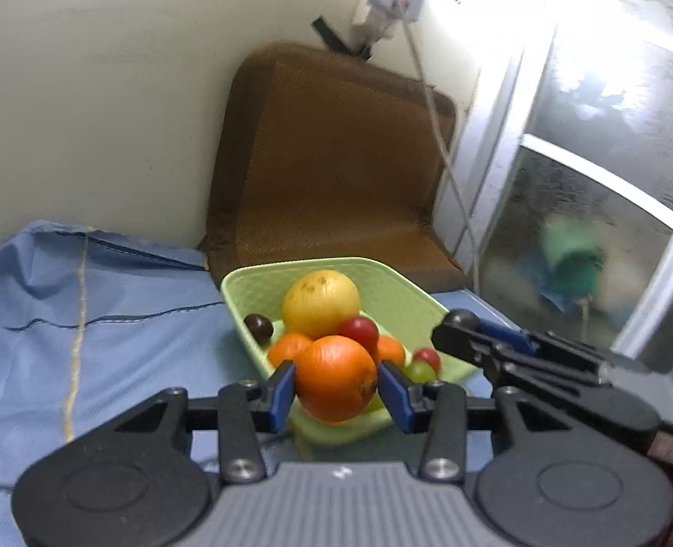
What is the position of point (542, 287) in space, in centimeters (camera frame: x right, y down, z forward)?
(35.5, 2.0, 50.3)

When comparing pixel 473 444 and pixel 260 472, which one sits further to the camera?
pixel 473 444

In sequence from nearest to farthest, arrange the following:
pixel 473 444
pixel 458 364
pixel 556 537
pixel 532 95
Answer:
pixel 556 537 < pixel 473 444 < pixel 458 364 < pixel 532 95

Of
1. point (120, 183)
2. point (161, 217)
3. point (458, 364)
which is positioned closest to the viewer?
point (458, 364)

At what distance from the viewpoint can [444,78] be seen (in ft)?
1.507

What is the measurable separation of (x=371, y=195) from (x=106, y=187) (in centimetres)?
35.6

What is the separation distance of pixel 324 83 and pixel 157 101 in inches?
7.44

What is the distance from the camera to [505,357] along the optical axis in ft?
0.495

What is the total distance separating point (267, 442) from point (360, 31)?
450 millimetres

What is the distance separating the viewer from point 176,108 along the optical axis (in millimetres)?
303

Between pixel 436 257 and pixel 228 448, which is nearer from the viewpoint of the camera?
pixel 228 448

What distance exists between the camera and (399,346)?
260 millimetres

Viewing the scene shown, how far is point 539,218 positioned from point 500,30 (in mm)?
354

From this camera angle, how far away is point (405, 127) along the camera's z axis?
44.4cm

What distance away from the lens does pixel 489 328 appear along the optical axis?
19.8cm

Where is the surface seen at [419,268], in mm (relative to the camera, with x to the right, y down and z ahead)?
(118, -7, 472)

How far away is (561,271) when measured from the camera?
0.470 meters

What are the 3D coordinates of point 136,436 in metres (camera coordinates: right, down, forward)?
(-0.048, 0.038, 0.062)

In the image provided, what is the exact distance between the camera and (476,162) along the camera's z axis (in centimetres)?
53.7

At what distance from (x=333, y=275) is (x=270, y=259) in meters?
0.168

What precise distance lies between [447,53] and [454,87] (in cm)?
6.3

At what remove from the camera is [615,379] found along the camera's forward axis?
138mm

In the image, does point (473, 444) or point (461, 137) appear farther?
point (461, 137)
